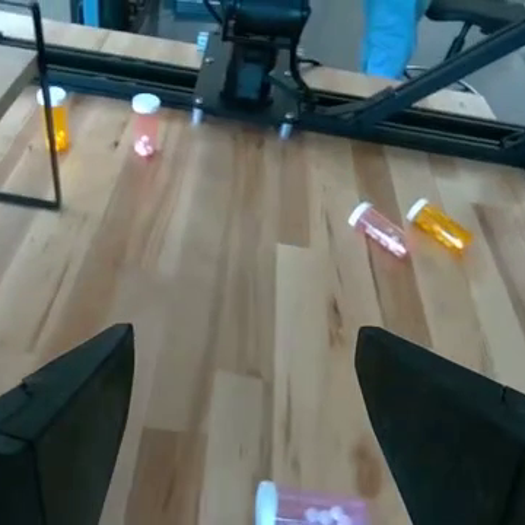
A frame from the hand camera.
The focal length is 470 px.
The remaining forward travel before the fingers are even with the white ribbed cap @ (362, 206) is 35 cm.
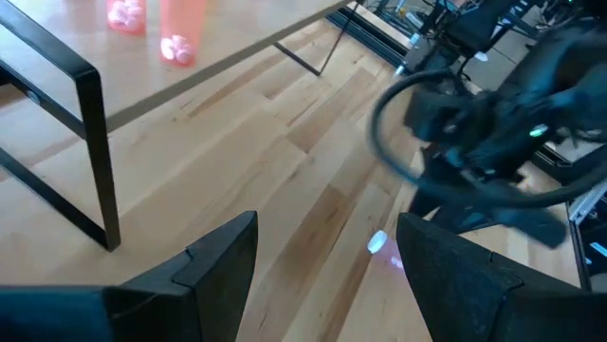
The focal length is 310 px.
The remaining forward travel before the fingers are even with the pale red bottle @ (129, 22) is 11 cm.
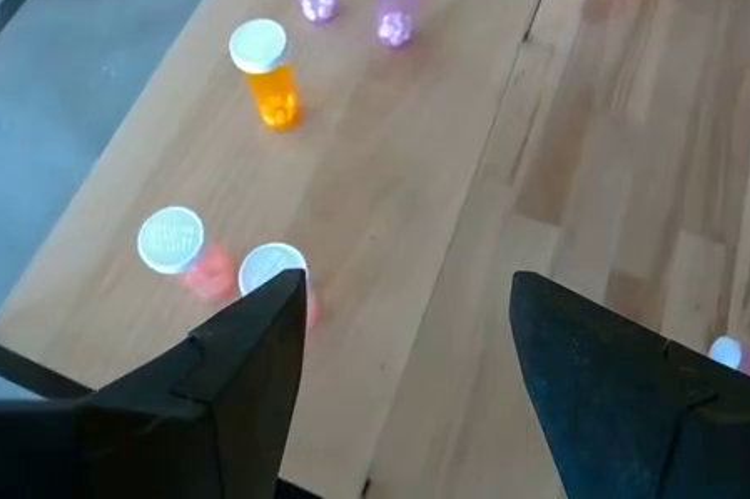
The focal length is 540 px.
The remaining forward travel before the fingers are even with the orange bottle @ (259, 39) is 16 cm.
